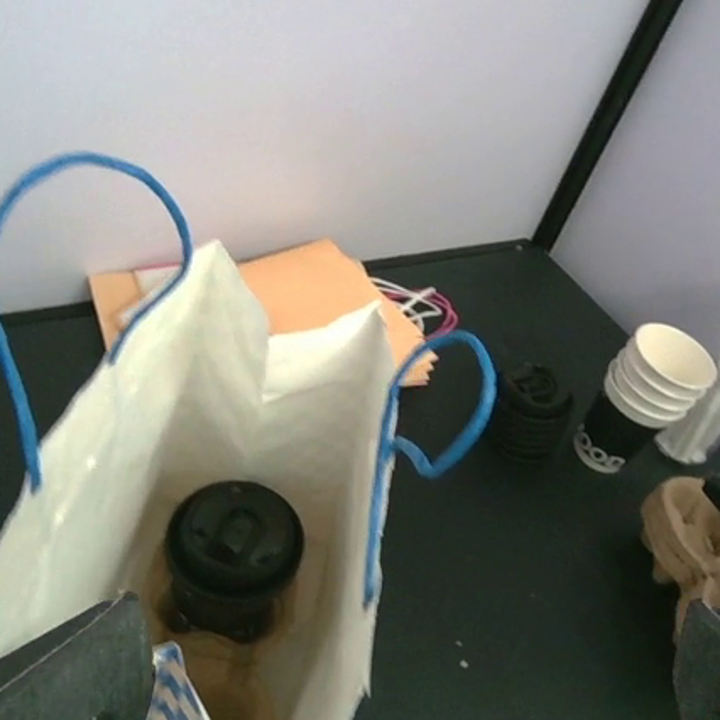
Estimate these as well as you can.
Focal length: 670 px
Prompt: With 10 cm more along my pointing direction, would I still be short of the takeout coffee at pixel column 235, row 548?
(A) No
(B) Yes
Response: (B) Yes

Prompt: With 51 cm more along my pointing direction, would I still be short of the open paper bag at pixel column 293, row 425?
(A) No
(B) Yes
Response: (A) No

Prompt: How far left or right should I steer the arm to line up with the takeout coffee at pixel column 235, row 548?
(A) 11.4 cm right
(B) 11.4 cm left
Response: (B) 11.4 cm left

Prompt: What is the lateral distance, with direction, from the gripper tips to the open paper bag at pixel column 293, row 425?
(A) 8.0 cm left
(B) 8.0 cm right
Response: (A) 8.0 cm left

